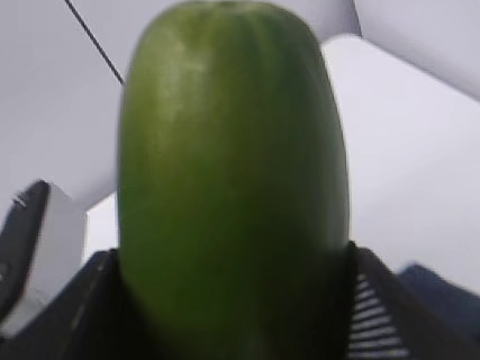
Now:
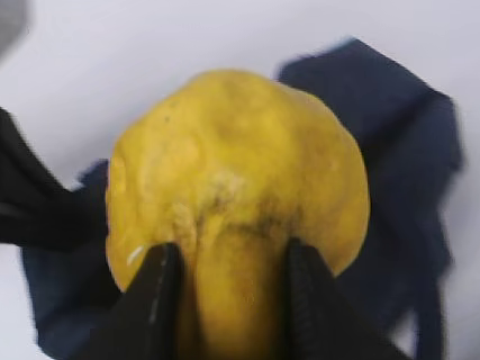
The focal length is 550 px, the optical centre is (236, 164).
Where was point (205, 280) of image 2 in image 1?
moved
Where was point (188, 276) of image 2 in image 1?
on the gripper
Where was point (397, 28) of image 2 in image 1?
[473, 217]
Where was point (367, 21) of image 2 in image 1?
[440, 211]
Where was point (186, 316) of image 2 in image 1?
on the gripper
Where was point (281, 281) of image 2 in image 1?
on the gripper
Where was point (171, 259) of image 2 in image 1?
on the gripper
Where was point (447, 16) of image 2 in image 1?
out of view
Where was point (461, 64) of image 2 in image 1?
out of view
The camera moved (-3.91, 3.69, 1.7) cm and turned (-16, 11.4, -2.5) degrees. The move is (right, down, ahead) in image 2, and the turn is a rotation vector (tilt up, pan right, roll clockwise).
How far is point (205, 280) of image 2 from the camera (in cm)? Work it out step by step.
In image 1: it moved, so can't triangulate
Depth by eye ≈ 9.6 cm
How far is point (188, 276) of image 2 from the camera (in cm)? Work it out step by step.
In image 1: it moves with the camera, so can't triangulate
Depth by eye ≈ 10.0 cm
